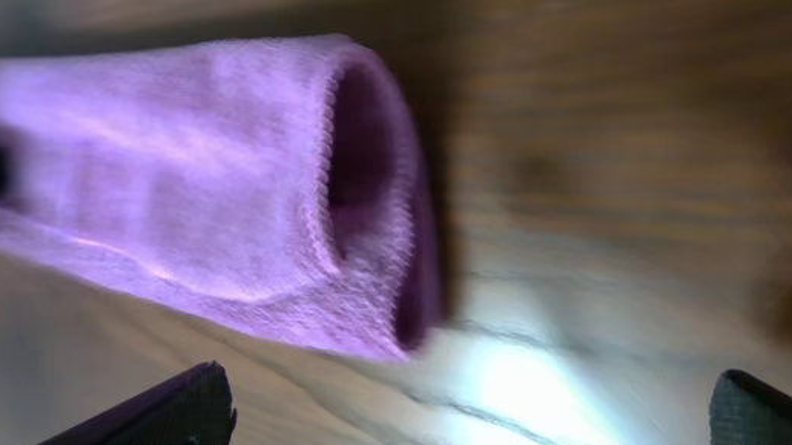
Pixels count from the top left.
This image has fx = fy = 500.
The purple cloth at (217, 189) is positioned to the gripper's left.
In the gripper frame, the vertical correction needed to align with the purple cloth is 19 mm up.
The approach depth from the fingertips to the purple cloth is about 68 mm.
